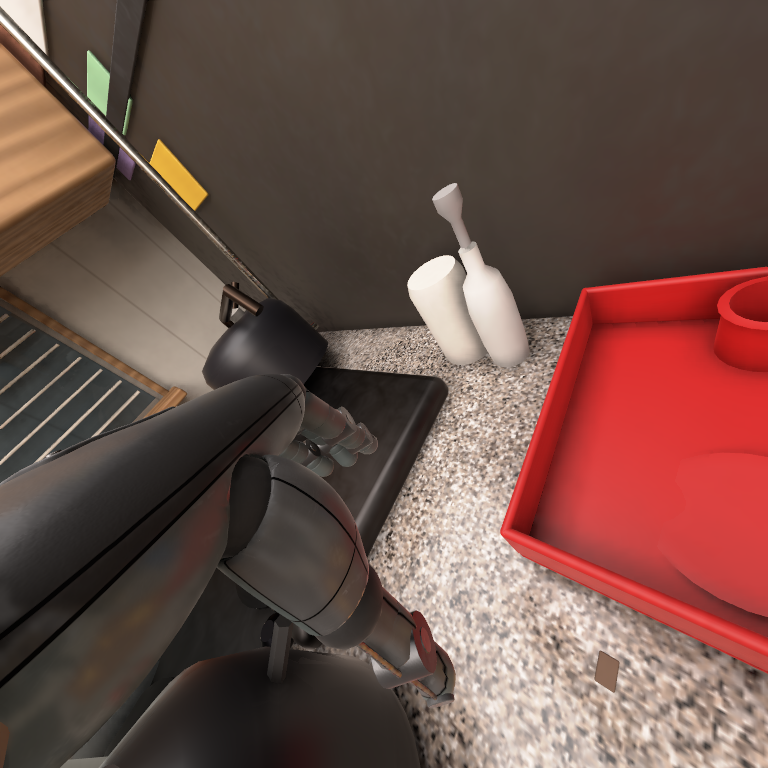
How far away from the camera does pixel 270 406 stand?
10.6 cm

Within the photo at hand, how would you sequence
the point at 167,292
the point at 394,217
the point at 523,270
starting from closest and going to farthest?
the point at 523,270 < the point at 394,217 < the point at 167,292

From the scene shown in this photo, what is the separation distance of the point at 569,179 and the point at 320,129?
0.41m

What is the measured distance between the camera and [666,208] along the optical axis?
38.2cm

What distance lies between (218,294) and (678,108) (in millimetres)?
1549

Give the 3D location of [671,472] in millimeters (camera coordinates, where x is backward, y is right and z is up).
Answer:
(-337, 323, -100)

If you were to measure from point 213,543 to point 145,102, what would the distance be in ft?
3.35

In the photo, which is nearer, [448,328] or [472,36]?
[472,36]

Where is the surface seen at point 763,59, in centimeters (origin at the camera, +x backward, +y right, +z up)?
(-26.8, 33.9, 29.0)

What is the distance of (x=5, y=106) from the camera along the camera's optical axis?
0.69 m

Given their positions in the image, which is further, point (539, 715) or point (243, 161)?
point (243, 161)

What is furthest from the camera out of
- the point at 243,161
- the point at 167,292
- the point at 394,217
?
the point at 167,292

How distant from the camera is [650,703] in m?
0.26

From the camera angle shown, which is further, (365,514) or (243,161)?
(243,161)

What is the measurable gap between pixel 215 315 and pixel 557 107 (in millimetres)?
1450

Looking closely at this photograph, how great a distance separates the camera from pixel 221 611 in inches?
21.97

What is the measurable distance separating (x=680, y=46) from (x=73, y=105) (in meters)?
1.29

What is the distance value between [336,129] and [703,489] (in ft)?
2.32

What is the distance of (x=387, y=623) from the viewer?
10.8 cm

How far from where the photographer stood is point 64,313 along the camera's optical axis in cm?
107.0

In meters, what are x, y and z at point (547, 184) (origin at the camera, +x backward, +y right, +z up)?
(-0.423, 0.231, 0.282)

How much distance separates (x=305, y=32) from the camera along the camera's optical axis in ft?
1.37

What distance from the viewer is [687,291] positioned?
399 mm
